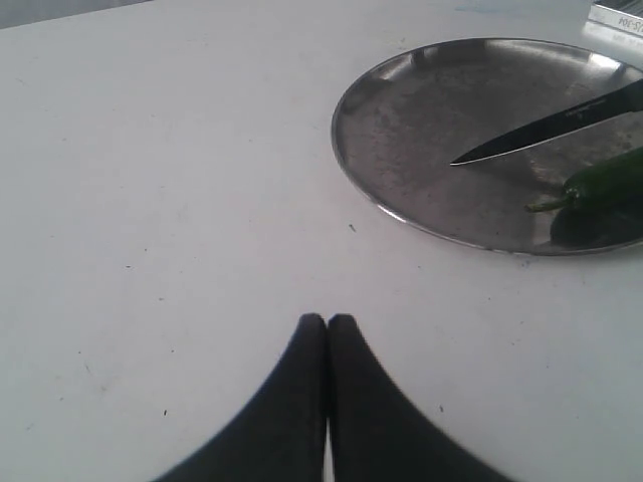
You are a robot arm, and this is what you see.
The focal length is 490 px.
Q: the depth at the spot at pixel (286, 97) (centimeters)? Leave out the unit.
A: 43
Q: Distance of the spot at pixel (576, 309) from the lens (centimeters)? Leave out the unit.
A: 25
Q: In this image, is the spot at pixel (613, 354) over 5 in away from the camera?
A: Yes.
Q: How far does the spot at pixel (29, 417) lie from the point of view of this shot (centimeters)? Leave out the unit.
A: 23
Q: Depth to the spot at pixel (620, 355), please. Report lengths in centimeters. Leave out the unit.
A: 23
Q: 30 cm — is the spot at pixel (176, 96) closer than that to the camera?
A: No.
